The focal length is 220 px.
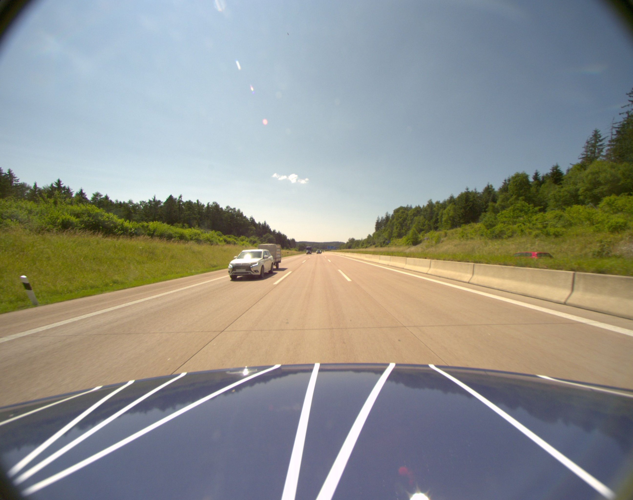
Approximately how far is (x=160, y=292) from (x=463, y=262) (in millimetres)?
13627

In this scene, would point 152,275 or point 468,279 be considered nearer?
point 468,279

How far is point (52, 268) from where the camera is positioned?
451 inches

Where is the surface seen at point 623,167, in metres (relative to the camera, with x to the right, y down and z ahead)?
(55.32, -15.34, 40.19)

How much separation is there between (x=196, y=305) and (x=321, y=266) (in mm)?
14982

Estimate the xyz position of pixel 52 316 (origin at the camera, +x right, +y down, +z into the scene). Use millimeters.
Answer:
(-7533, 1816, 6319)

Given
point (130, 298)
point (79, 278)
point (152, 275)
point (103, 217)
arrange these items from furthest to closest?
point (103, 217), point (152, 275), point (79, 278), point (130, 298)

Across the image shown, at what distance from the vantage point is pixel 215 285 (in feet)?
36.2

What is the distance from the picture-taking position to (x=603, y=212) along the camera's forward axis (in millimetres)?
31404

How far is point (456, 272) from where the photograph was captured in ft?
33.0

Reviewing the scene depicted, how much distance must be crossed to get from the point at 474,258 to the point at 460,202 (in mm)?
81556

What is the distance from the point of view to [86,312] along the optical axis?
6.64 metres

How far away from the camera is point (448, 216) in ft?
262

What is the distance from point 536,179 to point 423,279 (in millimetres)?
87037

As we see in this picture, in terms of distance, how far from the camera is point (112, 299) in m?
8.39

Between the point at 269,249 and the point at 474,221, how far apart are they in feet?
256

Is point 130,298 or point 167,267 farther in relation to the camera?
point 167,267

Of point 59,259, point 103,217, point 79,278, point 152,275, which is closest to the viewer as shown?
point 79,278

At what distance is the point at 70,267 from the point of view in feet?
38.5

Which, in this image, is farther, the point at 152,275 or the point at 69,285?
the point at 152,275

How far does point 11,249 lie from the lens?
36.7 feet

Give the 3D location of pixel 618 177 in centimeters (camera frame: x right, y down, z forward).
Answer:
(4862, -1208, 3598)

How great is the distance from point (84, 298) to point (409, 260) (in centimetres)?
1676
